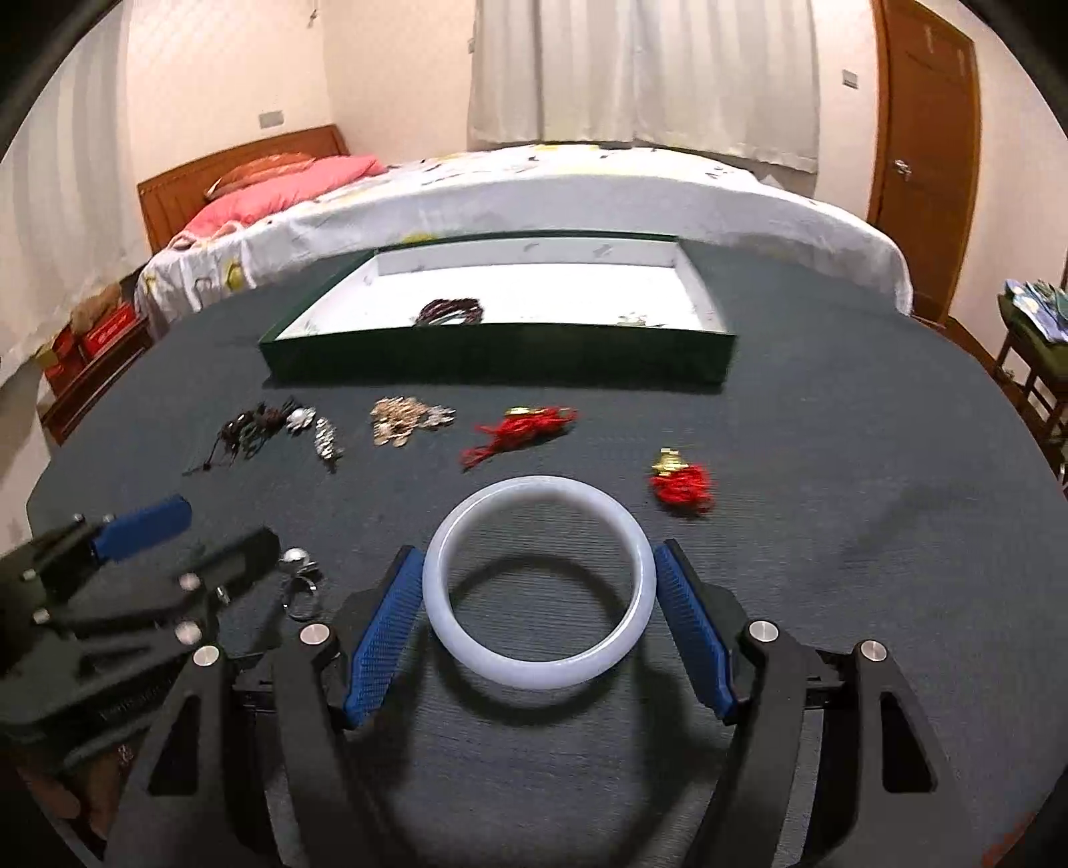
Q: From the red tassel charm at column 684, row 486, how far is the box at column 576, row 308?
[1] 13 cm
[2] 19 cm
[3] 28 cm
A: 2
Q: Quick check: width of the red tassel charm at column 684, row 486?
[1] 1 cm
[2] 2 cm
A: 2
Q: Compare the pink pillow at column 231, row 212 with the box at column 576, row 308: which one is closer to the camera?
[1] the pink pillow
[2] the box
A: 2
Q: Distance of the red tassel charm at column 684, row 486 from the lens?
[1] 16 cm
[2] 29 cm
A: 1
